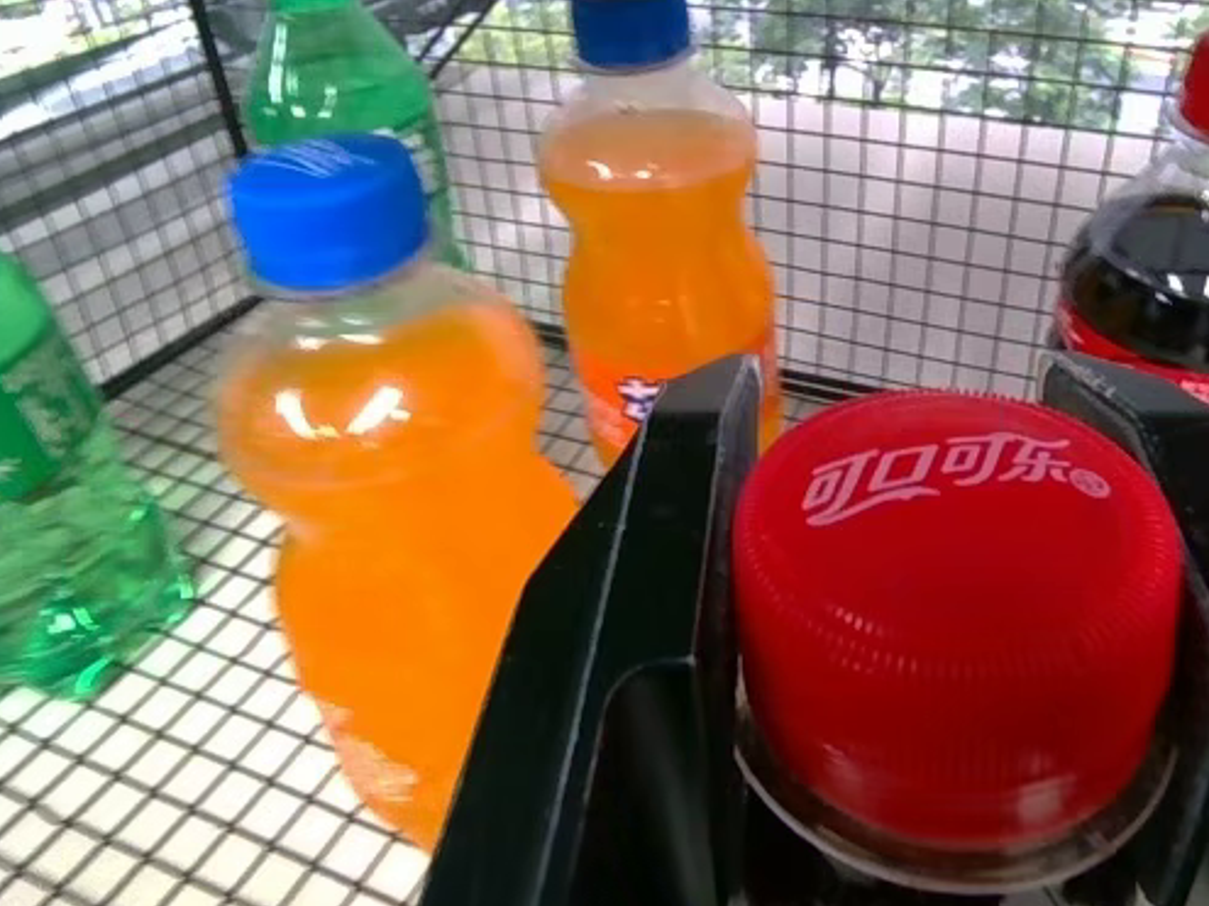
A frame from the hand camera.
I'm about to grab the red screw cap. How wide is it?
2.8 centimetres.
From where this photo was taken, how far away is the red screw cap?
6.1 centimetres.
